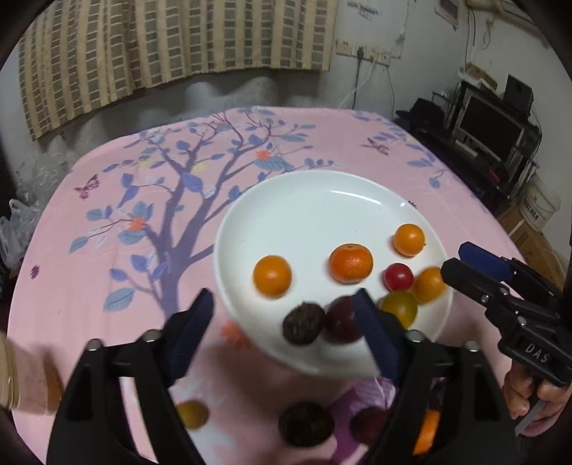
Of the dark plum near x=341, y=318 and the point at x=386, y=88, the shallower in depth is the dark plum near x=341, y=318.
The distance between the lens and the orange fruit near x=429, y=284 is seventeen centimetres.
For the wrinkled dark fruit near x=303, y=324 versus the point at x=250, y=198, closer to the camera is the wrinkled dark fruit near x=303, y=324.
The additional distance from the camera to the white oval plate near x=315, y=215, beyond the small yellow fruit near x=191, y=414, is sixteen centimetres.
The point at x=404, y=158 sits forty centimetres from the camera.
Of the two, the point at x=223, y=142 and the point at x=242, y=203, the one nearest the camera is the point at x=242, y=203.
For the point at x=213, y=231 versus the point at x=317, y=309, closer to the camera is the point at x=317, y=309.
